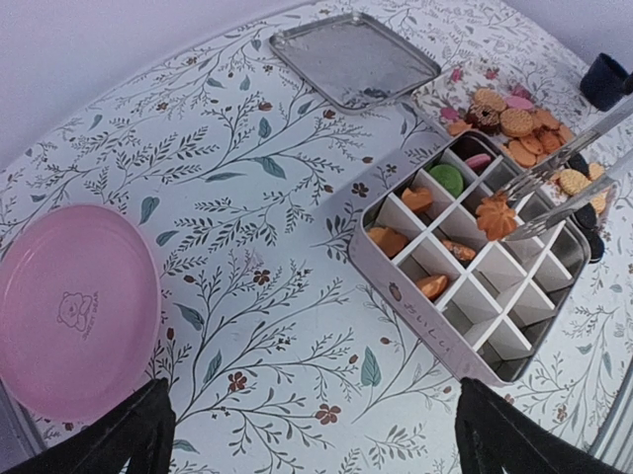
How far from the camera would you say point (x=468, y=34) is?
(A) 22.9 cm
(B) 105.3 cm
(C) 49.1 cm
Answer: (C)
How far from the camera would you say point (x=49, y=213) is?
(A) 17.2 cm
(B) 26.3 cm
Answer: (B)
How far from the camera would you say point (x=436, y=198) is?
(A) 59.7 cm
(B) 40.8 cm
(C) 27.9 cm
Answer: (C)
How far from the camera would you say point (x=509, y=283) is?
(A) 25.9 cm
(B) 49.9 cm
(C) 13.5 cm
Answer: (A)
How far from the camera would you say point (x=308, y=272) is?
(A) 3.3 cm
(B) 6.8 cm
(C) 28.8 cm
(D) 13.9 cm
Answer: (C)
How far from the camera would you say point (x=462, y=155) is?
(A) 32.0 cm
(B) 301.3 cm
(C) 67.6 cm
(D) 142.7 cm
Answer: (A)
